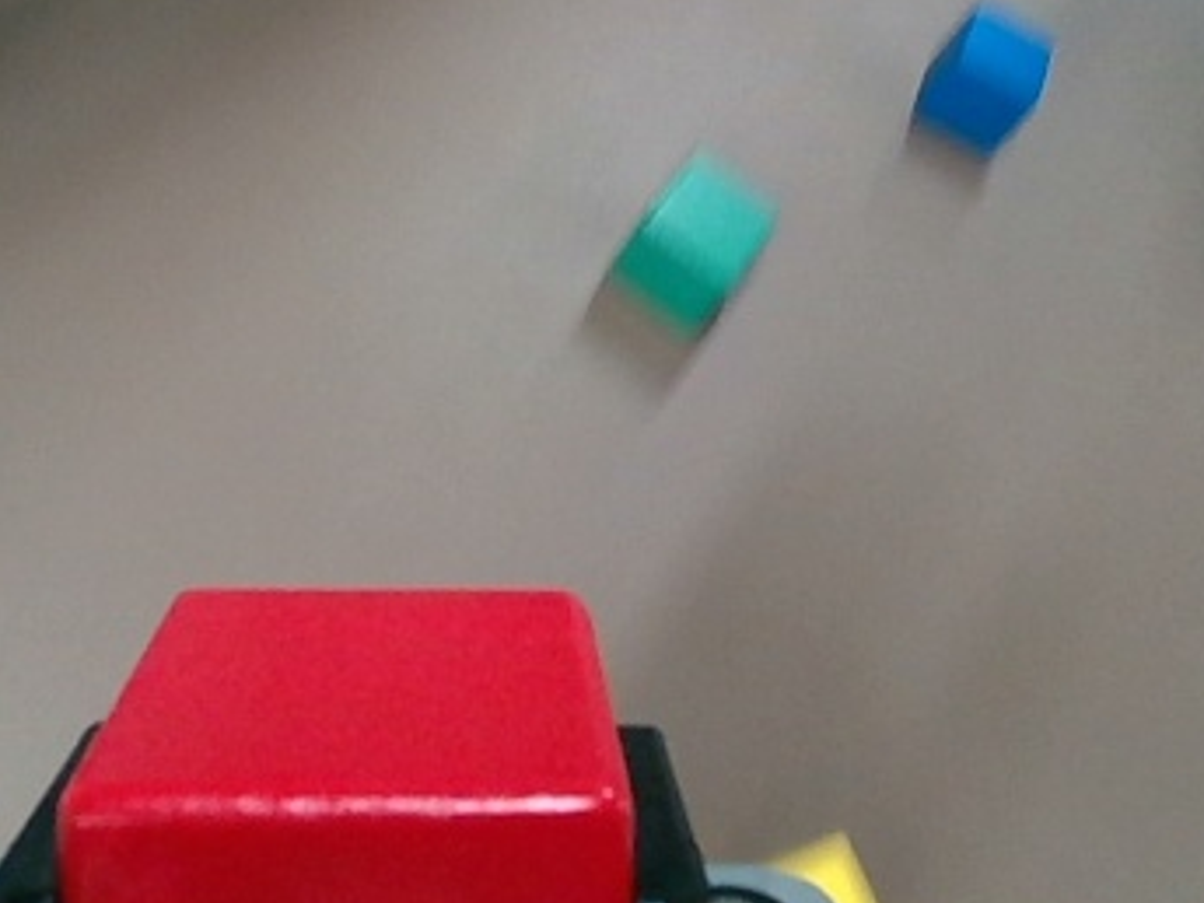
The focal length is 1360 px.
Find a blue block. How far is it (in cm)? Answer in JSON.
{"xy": [985, 78], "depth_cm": 72.0}
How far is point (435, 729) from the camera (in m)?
0.12
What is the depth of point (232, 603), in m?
0.15
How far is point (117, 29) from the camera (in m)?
0.63
